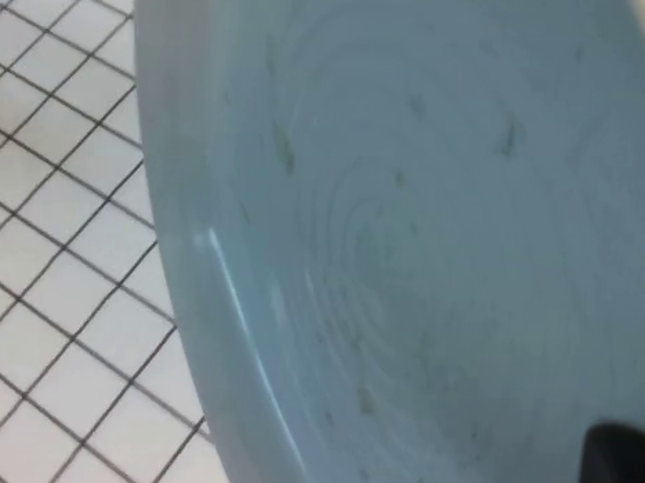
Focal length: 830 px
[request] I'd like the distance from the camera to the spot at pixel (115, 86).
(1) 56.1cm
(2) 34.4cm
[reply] 1
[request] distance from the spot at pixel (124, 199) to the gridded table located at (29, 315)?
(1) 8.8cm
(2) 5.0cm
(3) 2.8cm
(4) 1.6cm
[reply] 1
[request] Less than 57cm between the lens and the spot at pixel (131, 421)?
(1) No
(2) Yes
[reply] 2
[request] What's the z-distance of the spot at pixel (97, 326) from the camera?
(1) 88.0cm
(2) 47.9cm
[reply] 2
